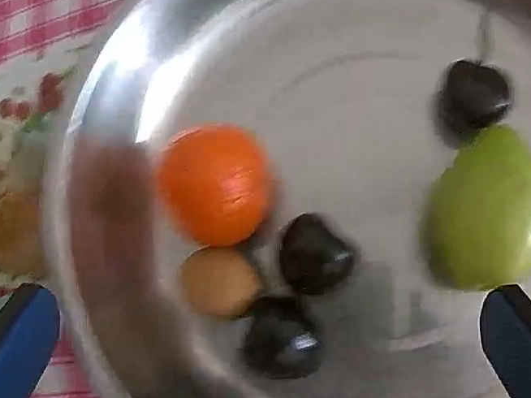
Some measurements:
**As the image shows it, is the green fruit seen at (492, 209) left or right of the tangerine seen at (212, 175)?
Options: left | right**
right

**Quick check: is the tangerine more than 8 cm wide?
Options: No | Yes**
No

